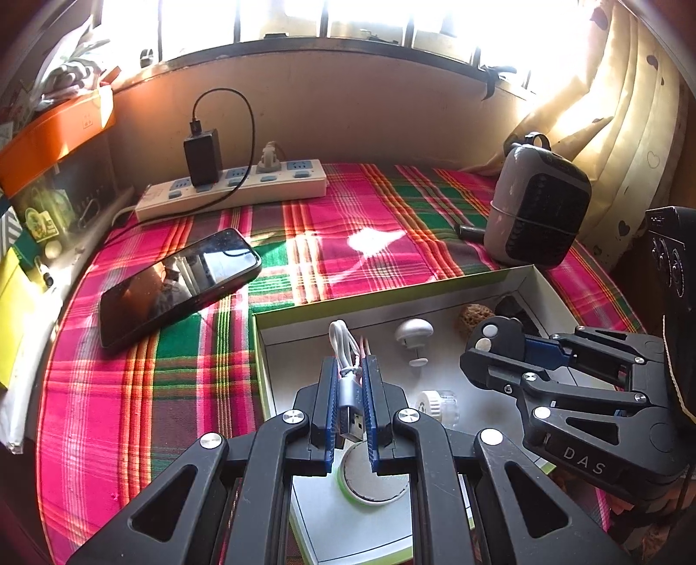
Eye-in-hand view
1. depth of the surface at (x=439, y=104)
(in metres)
Roughly 0.367 metres from the viewpoint.
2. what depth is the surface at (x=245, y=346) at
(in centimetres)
Close to 17.2 centimetres.
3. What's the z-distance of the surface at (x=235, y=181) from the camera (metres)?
I'd estimate 0.283 metres.
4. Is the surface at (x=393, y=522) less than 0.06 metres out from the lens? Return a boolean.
false
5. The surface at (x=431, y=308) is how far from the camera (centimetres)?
Somewhere near 19.3 centimetres.
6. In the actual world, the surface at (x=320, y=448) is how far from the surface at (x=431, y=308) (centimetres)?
The distance is about 14.8 centimetres.
